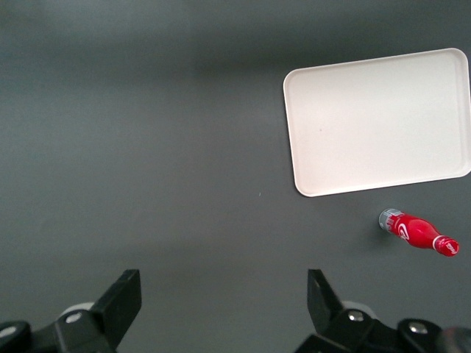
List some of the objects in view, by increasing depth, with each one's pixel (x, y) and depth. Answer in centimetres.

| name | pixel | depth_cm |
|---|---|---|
| red bottle | [418, 232] | 48.1 |
| white rectangular tray | [372, 123] | 59.4 |

